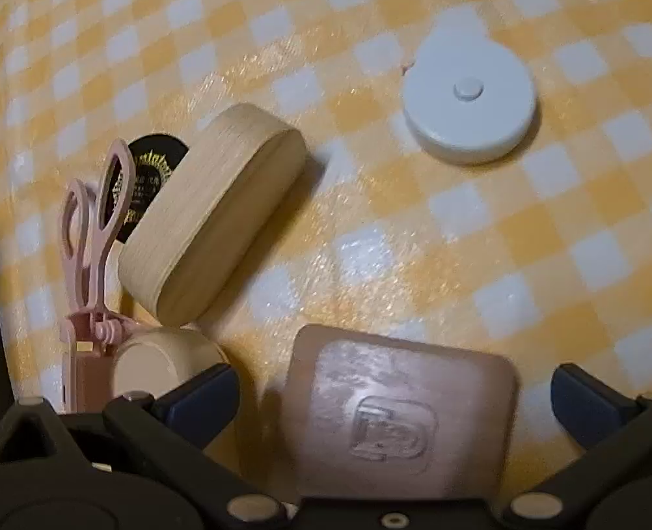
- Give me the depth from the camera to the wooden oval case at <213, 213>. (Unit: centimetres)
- Around 16.0 cm.
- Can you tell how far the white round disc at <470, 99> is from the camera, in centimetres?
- Around 16.7 cm.
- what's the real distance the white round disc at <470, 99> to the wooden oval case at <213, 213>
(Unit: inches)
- Around 4.0 in.
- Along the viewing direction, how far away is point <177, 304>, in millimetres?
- Around 168 mm.
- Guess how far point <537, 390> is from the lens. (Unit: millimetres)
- Around 154 mm.
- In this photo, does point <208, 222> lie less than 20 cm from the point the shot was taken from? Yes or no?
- Yes.
